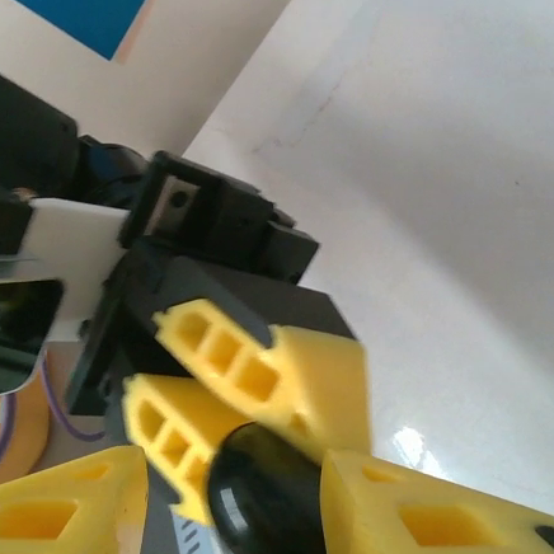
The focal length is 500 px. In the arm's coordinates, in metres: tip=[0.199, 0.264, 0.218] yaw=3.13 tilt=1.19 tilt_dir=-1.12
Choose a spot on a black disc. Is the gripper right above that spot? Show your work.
Black disc: pixel (275, 526)
Where the gripper would land: (240, 470)
Offset right in the picture ≈ 0.007 m
Offset up in the picture ≈ -0.010 m
Picture right, in the arm's axes = (cos(yaw), sin(yaw)) = (cos(3.13), sin(3.13)) = (-1.000, 0.012)
Picture up, in the arm's axes = (-sin(yaw), cos(yaw)) = (-0.012, -1.000)
Move = offset right * picture right + offset up * picture up = 0.007 * (-1.000, 0.012) + (-0.010) * (-0.012, -1.000) = (-0.007, 0.010) m
Goal = tip + move = (0.199, 0.264) + (-0.007, 0.010) = (0.192, 0.274) m
Length of the move = sqrt((-0.007)^2 + 0.010^2) = 0.012 m
Lined up (within 0.02 m)? 0.012 < 0.02, so yes
